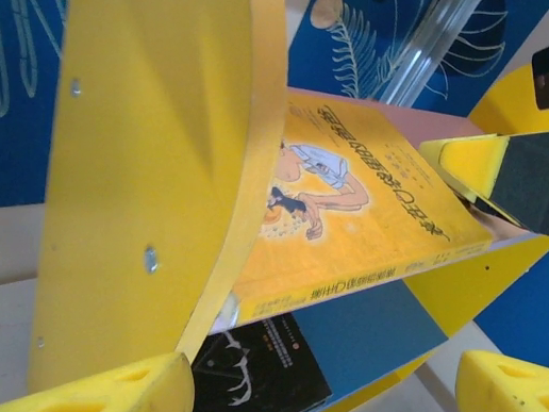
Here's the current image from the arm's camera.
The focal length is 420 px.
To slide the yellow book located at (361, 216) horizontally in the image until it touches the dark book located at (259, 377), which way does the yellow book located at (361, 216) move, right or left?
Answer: Left
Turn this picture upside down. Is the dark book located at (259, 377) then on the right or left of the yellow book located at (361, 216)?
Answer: Right
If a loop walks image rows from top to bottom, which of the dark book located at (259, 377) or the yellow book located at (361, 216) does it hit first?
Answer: The yellow book
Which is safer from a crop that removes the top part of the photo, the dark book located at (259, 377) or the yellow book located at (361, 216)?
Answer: The dark book
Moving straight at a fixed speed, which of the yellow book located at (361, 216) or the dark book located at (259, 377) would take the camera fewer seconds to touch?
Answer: The yellow book
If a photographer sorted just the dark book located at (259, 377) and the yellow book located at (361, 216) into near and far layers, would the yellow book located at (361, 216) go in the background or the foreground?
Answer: The foreground
